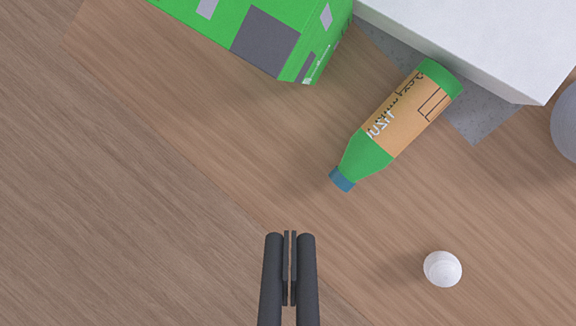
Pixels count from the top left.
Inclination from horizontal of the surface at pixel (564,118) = 90°
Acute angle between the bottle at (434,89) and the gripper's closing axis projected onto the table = 50°
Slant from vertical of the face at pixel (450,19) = 90°
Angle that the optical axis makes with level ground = 74°
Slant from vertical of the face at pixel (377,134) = 67°
